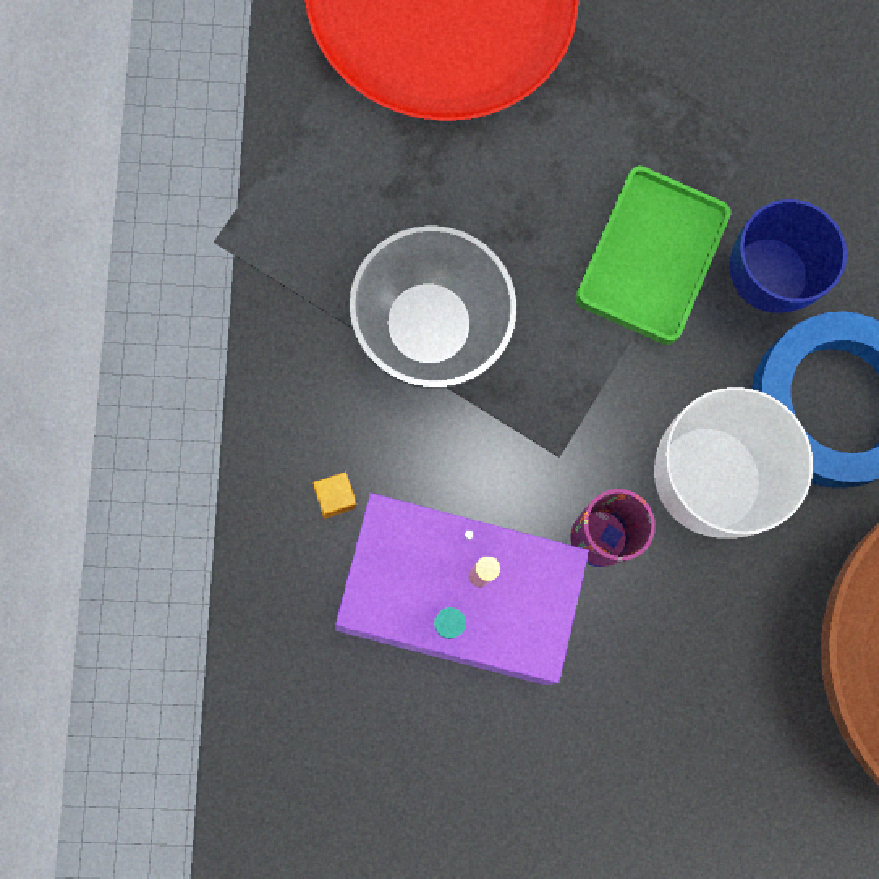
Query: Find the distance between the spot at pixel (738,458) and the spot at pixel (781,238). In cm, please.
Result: 15.5
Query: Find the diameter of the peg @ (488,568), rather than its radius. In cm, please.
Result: 1.4
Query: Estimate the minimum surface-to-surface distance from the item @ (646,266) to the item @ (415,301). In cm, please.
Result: 5.4
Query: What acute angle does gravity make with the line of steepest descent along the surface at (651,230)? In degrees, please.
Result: 90
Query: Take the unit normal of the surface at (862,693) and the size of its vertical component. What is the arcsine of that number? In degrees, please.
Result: 58
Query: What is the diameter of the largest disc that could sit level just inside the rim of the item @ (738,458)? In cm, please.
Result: 8.7
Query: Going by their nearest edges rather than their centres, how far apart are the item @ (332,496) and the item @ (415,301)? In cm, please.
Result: 6.6
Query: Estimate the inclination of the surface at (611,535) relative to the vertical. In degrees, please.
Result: 90
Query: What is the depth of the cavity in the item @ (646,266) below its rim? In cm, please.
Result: 0.8
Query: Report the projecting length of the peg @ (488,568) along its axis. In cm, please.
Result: 4.4
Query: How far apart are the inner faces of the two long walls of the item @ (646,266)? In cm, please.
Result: 6.8
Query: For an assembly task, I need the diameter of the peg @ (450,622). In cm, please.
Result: 1.8
